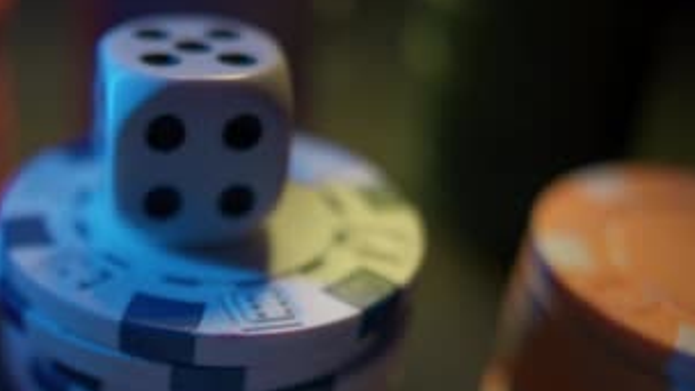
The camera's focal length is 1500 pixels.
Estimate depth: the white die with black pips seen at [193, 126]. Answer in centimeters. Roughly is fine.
about 13 centimeters

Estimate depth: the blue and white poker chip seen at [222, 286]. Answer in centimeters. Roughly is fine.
about 13 centimeters

